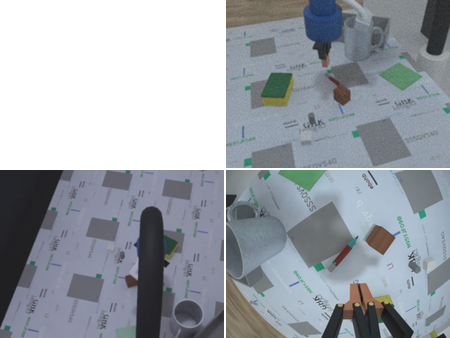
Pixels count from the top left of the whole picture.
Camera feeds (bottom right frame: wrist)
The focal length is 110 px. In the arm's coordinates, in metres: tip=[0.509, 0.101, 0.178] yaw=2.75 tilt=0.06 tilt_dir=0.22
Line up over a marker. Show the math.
Marker: at (340, 256)
Where the gripper would land: (354, 262)
Offset right in the picture ≈ -0.025 m
Offset up in the picture ≈ 0.014 m
Picture right, in the arm's axes = (cos(yaw), sin(yaw)) = (cos(2.75), sin(2.75)) = (-0.924, 0.382)
Picture up, in the arm's axes = (-sin(yaw), cos(yaw)) = (-0.382, -0.924)
Move = offset right · picture right + offset up · picture up = -0.025 · (-0.924, 0.382) + 0.014 · (-0.382, -0.924) = (0.018, -0.022) m
Goal = tip + move = (0.509, 0.101) + (0.018, -0.022) = (0.527, 0.079) m
Distance to move = √(0.018² + (-0.022)²) = 0.028 m
Already lined up (within 0.02 m)? 0.028 ≥ 0.02, so no
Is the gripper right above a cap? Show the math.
Cap: at (414, 267)
Where the gripper would land: (354, 262)
Offset right in the picture ≈ 0.120 m
Offset up in the picture ≈ 0.000 m
Picture right, in the arm's axes = (cos(yaw), sin(yaw)) = (cos(2.75), sin(2.75)) = (-0.924, 0.382)
Picture up, in the arm's axes = (-sin(yaw), cos(yaw)) = (-0.382, -0.924)
Move = offset right · picture right + offset up · picture up = 0.120 · (-0.924, 0.382) + 0.000 · (-0.382, -0.924) = (-0.111, 0.046) m
Goal = tip + move = (0.509, 0.101) + (-0.111, 0.046) = (0.398, 0.147) m
Distance to move = √((-0.111)² + 0.046²) = 0.120 m
Lined up (within 0.02 m)? 0.120 ≥ 0.02, so no
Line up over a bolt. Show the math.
Bolt: at (252, 302)
Where the gripper would land: (354, 262)
Offset right in the picture ≈ -0.367 m
Offset up in the picture ≈ -0.188 m
Picture right, in the arm's axes = (cos(yaw), sin(yaw)) = (cos(2.75), sin(2.75)) = (-0.924, 0.382)
Picture up, in the arm's axes = (-sin(yaw), cos(yaw)) = (-0.382, -0.924)
Move = offset right · picture right + offset up · picture up = -0.367 · (-0.924, 0.382) + (-0.188) · (-0.382, -0.924) = (0.411, 0.034) m
Goal = tip + move = (0.509, 0.101) + (0.411, 0.034) = (0.920, 0.135) m
Distance to move = √(0.411² + 0.034²) = 0.412 m
Already lined up (within 0.02 m)? 0.412 ≥ 0.02, so no
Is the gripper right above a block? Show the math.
Block: at (380, 239)
Where the gripper would land: (354, 262)
Offset right in the picture ≈ 0.034 m
Offset up in the picture ≈ 0.053 m
Picture right, in the arm's axes = (cos(yaw), sin(yaw)) = (cos(2.75), sin(2.75)) = (-0.924, 0.382)
Picture up, in the arm's axes = (-sin(yaw), cos(yaw)) = (-0.382, -0.924)
Move = offset right · picture right + offset up · picture up = 0.034 · (-0.924, 0.382) + 0.053 · (-0.382, -0.924) = (-0.052, -0.036) m
Goal = tip + move = (0.509, 0.101) + (-0.052, -0.036) = (0.457, 0.065) m
Distance to move = √((-0.052)² + (-0.036)²) = 0.063 m
Lined up (within 0.02 m)? 0.063 ≥ 0.02, so no
